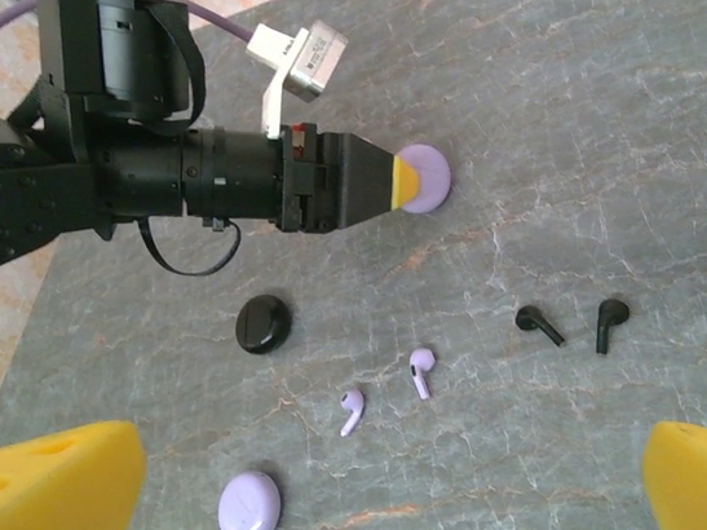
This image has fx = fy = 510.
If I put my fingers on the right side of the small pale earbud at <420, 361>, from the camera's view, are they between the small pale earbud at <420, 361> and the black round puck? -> No.
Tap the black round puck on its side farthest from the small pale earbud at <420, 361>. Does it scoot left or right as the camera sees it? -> Right.
